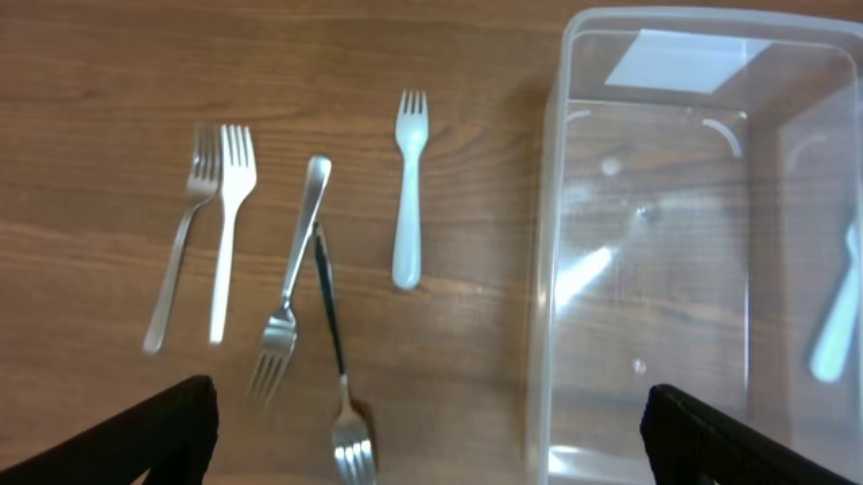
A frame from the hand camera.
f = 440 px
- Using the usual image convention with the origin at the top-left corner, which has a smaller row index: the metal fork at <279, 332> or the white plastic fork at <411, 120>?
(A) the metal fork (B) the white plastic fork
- B
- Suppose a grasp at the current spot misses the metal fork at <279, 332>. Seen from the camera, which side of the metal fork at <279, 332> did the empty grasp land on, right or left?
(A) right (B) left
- A
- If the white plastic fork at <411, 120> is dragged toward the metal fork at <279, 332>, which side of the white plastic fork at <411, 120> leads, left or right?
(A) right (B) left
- B
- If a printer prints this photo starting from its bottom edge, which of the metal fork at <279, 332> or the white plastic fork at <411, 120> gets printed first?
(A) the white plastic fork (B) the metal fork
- B
